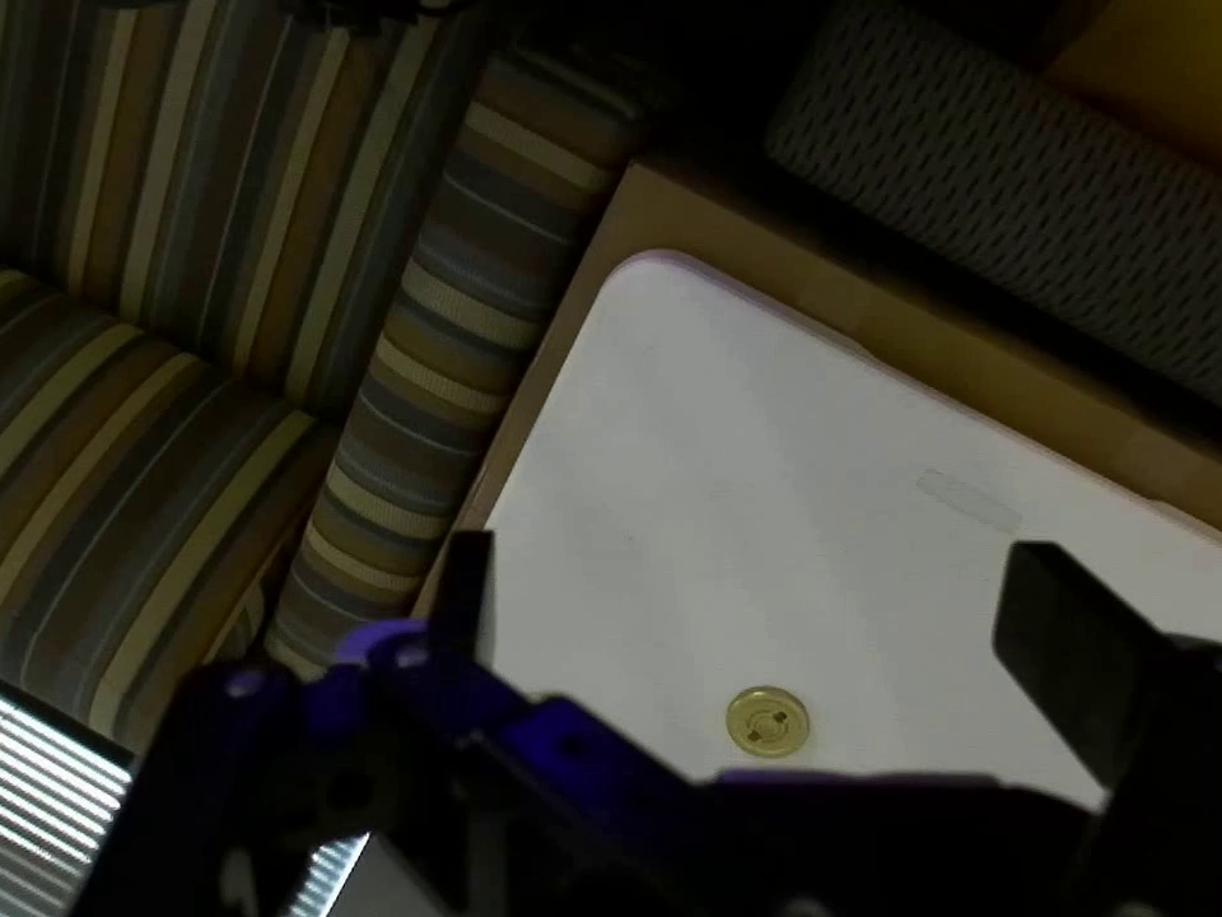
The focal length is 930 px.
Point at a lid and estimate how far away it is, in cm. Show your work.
Pixel: (769, 722)
Edge pixels: (726, 722), (810, 722)
Span in pixels = 810 - 726 = 84 px
Actual span: about 6.8 cm
Distance = focal length * actual span / span in pixels = 930 * 6.8 / 84 = 75.3 cm
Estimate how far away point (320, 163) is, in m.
0.917
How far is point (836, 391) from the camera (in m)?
0.657
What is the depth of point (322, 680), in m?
0.117
